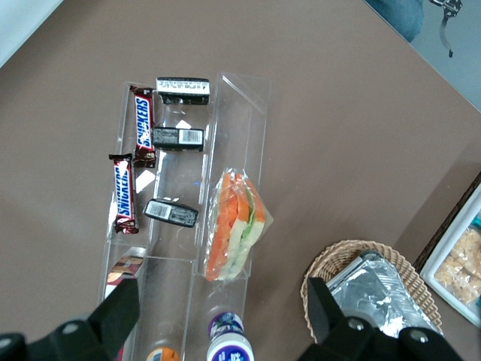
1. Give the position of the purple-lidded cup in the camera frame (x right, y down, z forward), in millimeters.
(-22, 184, 352)
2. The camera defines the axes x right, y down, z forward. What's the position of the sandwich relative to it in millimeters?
(-7, 48, 312)
